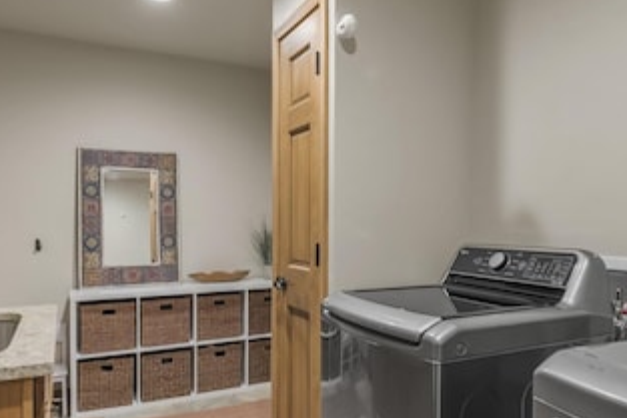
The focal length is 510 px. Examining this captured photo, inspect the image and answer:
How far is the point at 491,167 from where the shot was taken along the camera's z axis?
6.86 feet

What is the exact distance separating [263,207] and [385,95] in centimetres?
244

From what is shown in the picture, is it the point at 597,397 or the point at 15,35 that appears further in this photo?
the point at 15,35

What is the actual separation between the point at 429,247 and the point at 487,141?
0.51 m

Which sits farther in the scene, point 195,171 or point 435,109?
point 195,171

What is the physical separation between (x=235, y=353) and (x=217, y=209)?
113 cm

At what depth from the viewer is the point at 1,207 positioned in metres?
3.61

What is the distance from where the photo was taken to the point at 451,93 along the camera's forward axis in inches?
84.8

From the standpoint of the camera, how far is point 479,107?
2169 mm

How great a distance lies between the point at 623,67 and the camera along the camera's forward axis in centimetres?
158

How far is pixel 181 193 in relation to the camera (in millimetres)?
4037

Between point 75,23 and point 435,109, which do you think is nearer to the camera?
point 435,109

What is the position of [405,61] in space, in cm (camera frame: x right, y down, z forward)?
(39, -60, 207)

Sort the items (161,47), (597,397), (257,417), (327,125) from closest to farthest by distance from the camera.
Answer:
(597,397) → (327,125) → (257,417) → (161,47)

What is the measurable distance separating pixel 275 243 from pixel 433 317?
4.27 feet

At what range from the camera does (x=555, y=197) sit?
1807 millimetres

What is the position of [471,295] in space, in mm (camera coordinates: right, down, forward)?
(556, 300, 1720)

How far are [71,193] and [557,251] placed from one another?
10.9 feet

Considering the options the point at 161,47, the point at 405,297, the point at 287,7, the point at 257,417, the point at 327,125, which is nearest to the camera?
the point at 405,297

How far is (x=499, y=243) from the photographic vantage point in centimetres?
204

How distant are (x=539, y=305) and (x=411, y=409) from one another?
529 millimetres

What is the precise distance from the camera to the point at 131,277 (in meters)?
3.88

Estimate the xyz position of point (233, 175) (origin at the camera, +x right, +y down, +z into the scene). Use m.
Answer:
(-0.61, -0.26, 4.22)
